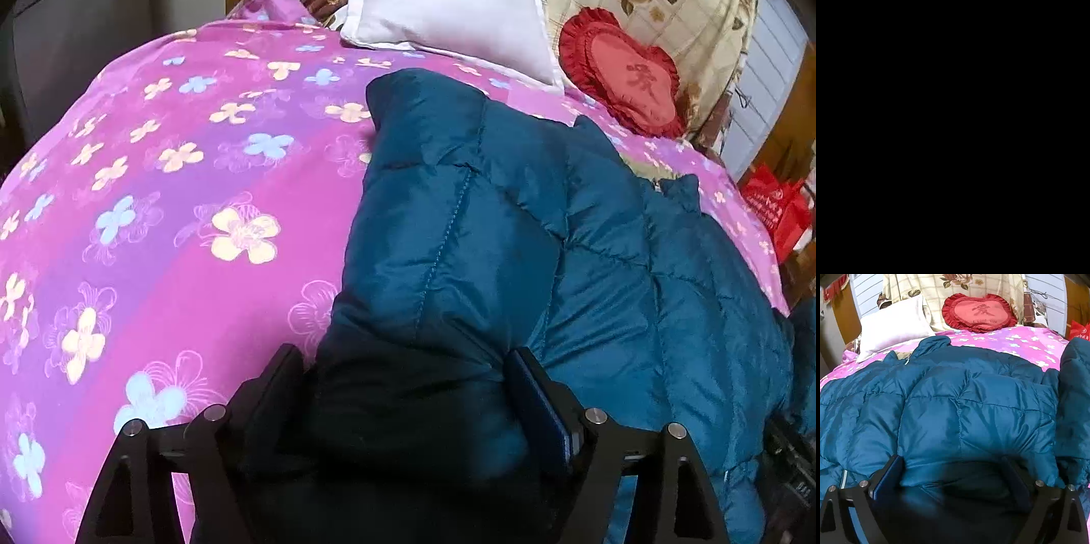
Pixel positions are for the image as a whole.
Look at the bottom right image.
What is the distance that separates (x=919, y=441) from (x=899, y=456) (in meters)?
0.02

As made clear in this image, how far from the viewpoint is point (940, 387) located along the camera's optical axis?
140mm

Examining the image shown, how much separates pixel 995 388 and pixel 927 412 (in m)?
0.08

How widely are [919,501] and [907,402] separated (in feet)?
0.34

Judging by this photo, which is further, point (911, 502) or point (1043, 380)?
point (1043, 380)

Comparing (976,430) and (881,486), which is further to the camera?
(976,430)

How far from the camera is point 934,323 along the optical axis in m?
0.67

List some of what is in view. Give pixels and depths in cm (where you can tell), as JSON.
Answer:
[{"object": "red bag", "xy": [1085, 331]}, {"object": "cream floral quilt", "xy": [969, 284]}, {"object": "red heart-shaped cushion", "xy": [979, 313], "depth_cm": 59.3}, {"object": "white pillow", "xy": [892, 334], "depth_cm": 50.6}]

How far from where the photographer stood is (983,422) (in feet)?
0.38

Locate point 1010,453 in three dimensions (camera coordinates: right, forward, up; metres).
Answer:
(0.052, 0.106, -0.040)

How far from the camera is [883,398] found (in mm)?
149

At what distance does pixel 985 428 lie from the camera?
0.11 meters

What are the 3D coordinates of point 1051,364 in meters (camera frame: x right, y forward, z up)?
(0.267, 0.266, 0.130)

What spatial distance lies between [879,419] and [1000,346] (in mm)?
387

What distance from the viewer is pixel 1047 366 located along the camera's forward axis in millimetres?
258

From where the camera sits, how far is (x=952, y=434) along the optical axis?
11.1 cm

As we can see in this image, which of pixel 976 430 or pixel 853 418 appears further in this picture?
pixel 853 418

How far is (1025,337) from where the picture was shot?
45.7 centimetres
